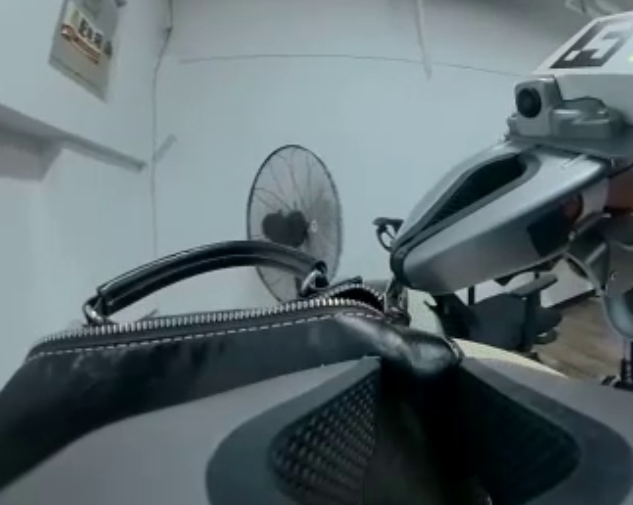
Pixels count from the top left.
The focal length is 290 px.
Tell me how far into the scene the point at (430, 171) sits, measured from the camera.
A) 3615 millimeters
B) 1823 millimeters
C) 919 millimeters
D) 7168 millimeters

B)

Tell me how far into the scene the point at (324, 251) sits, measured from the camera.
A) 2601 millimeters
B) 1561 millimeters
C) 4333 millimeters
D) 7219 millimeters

B)

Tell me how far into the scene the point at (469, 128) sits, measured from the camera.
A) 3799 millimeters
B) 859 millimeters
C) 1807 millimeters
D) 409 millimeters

C)

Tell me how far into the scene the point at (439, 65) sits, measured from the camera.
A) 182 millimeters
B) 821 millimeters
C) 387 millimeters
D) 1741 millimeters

D)

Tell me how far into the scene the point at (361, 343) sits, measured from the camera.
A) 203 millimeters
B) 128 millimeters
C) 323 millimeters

B)

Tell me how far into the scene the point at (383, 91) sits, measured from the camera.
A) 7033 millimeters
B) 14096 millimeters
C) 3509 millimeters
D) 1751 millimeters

D)

